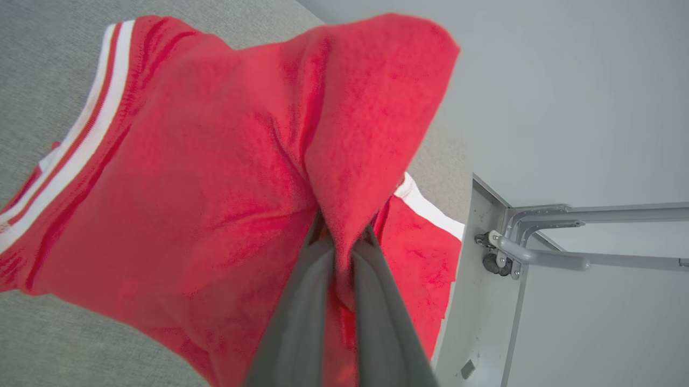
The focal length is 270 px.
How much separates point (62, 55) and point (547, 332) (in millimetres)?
663

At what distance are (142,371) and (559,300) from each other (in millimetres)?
519

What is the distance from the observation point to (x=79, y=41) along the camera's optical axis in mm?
168

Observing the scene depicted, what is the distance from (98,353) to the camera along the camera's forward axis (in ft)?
0.501

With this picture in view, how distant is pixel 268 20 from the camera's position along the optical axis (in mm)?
253

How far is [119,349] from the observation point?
0.158m

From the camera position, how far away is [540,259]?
40.3 cm

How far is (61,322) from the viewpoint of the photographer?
14.5 centimetres

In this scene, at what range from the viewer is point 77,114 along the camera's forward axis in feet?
0.527

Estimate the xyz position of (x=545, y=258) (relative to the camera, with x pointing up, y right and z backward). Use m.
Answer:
(-0.108, 0.317, -0.402)

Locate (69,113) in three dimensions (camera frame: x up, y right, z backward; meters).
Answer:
(0.048, -0.173, -0.159)

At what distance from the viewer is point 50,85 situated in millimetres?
156

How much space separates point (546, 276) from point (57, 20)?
0.614 metres

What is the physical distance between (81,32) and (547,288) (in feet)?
1.992

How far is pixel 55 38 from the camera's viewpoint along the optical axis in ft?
0.527

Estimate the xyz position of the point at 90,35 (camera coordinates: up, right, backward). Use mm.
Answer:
(106, -173, -171)
